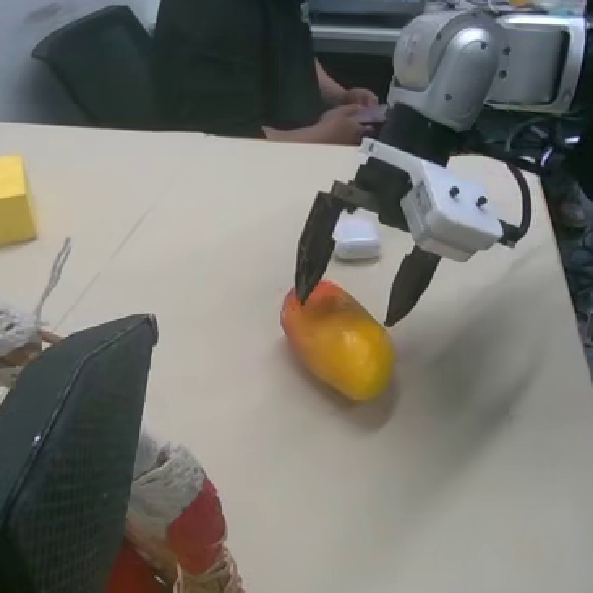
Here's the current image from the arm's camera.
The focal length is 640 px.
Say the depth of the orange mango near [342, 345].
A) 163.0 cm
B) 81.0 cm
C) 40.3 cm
C) 40.3 cm
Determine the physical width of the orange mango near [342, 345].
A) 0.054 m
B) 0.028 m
A) 0.054 m
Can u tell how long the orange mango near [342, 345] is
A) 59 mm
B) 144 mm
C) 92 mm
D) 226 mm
C) 92 mm
